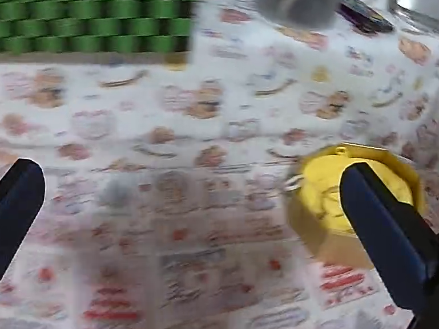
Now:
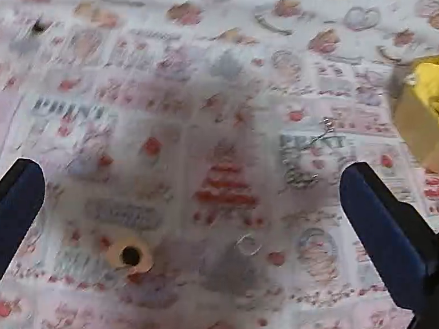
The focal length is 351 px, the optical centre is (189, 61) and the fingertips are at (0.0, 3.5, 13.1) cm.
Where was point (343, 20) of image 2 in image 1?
[222, 136]
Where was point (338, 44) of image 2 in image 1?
[225, 157]
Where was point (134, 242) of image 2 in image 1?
out of view
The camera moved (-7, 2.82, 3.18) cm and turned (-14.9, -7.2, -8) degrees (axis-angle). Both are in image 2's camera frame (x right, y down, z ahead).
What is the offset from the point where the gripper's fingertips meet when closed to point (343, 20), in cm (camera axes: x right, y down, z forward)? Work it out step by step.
Same point in image 1: (222, 136)
Lens distortion: too large to triangulate
Depth: about 28.8 cm
Right of the camera: about 13.7 cm
Down from the camera: about -3.6 cm
Offset = (right, down, depth) - fingertips = (13.7, -3.6, 28.8) - (0.0, 3.5, 13.1) = (13.7, -7.1, 15.7) cm
Would closing now pinch that exact spot? no
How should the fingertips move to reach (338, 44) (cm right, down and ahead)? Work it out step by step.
Same point in image 1: (225, 157)
Lens distortion: too large to triangulate
Depth: about 31.2 cm
Right of the camera: about 14.2 cm
Down from the camera: about -1.6 cm
Offset = (right, down, depth) - fingertips = (14.2, -1.6, 31.2) - (0.0, 3.5, 13.1) = (14.2, -5.1, 18.1) cm
Would closing now pinch that exact spot? no
